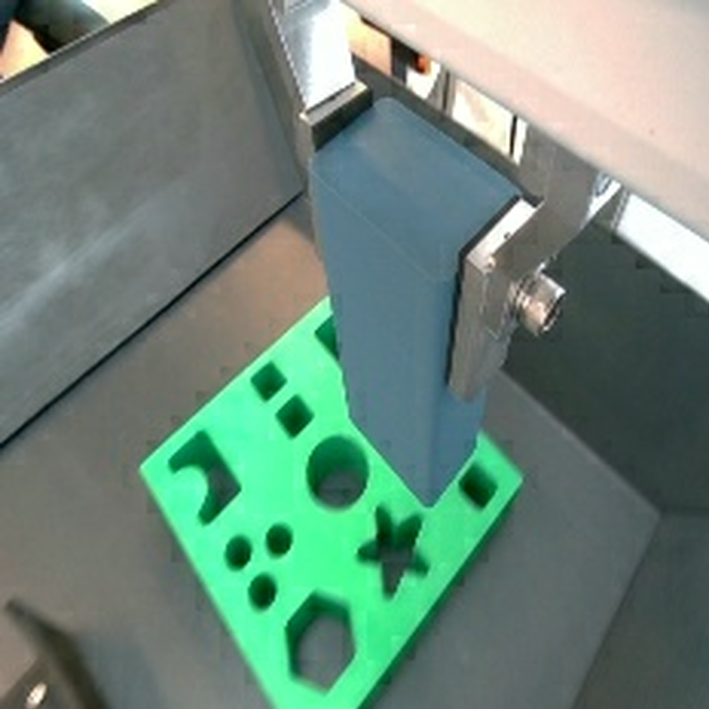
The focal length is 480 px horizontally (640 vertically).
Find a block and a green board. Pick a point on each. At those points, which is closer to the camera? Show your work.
Block: at (398, 203), depth ~ 12.2 cm
Green board: at (294, 527), depth ~ 37.8 cm
Compare the depths: 12.2 < 37.8
Closer: block
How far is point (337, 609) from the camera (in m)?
0.38
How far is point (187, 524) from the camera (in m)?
0.38
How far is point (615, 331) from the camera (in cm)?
41.0
